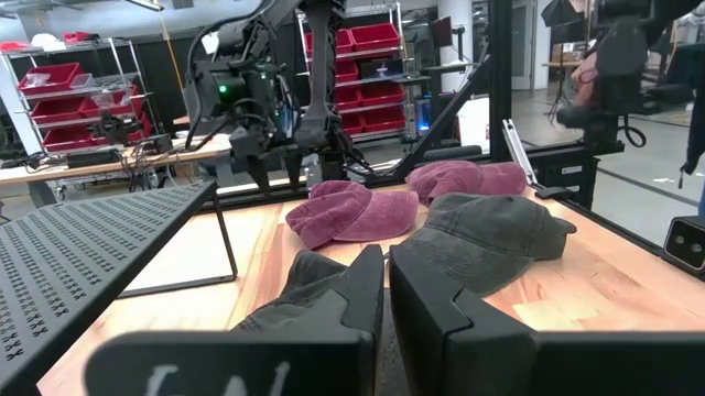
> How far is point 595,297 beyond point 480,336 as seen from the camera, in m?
0.30
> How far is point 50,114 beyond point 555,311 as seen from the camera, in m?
3.87
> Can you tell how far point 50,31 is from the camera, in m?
3.69
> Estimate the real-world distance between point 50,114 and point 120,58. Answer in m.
1.16
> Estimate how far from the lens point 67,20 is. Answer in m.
3.70
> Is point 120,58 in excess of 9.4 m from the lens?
nope
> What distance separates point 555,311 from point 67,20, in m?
5.07
